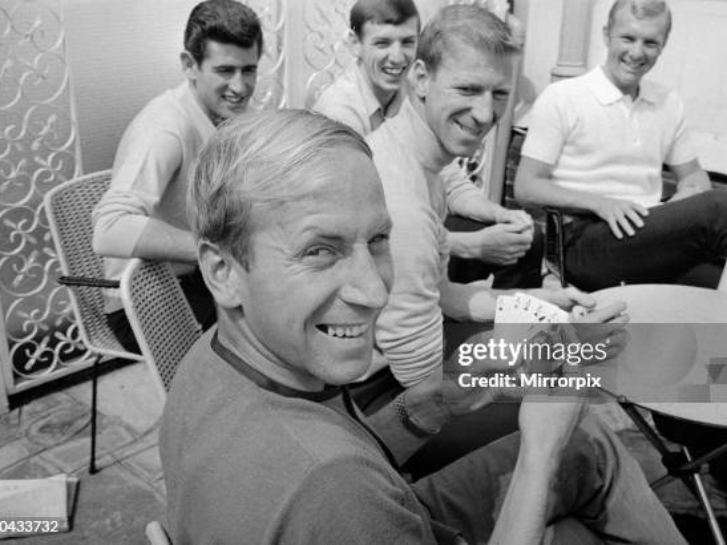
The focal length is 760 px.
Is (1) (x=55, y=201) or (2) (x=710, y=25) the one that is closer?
(1) (x=55, y=201)

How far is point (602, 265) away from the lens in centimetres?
323

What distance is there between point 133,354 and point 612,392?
1.55m

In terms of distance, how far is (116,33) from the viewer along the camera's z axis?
3.17 meters

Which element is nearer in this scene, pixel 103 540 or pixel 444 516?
pixel 444 516

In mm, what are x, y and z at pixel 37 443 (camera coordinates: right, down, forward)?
(-1282, 672, 2989)

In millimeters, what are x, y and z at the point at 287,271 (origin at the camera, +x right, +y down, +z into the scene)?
(-108, -1, 1084)

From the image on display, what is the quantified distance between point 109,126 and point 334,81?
120 cm

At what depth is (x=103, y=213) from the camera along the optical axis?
2.38m

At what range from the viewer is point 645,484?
1.62m

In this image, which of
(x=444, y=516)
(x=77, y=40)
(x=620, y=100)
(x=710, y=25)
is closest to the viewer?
(x=444, y=516)

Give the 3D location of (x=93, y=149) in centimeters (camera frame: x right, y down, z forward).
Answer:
(-116, -53, 326)

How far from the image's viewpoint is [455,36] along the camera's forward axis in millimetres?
2037

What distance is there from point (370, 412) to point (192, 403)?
0.90 metres

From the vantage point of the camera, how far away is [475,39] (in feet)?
6.67

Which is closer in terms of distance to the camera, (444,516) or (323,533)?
(323,533)

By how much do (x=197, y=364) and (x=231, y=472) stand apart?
24cm

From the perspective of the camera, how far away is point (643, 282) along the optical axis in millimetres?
3219

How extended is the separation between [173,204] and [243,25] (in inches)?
27.8

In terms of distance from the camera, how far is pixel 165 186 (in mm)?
2574

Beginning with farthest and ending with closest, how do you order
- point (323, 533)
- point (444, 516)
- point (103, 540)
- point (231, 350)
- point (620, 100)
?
point (620, 100) → point (103, 540) → point (444, 516) → point (231, 350) → point (323, 533)

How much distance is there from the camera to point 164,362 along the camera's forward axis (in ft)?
6.70

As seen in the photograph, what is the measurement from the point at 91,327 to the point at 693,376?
6.53 ft
